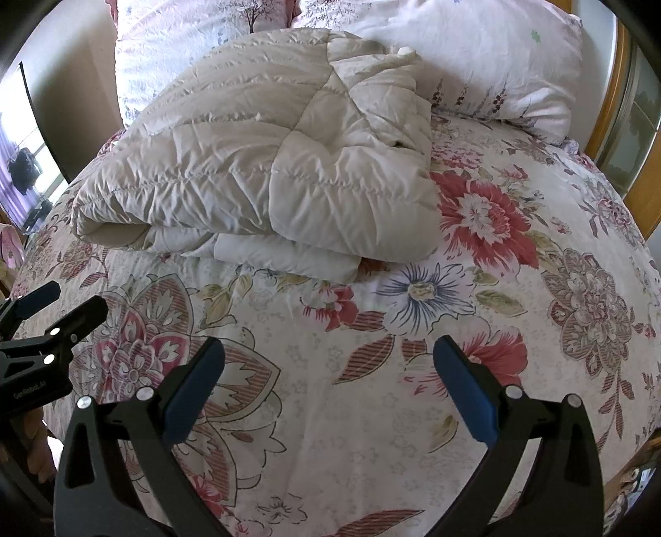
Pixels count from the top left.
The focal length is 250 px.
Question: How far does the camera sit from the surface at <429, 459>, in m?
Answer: 0.089 m

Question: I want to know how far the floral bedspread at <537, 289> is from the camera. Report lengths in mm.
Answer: 139 mm

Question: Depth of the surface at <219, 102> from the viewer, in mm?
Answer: 118 mm

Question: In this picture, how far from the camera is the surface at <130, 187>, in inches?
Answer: 3.8 in

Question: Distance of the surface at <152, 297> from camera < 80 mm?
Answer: nope

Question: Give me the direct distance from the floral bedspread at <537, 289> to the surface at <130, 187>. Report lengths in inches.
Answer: 10.5 in

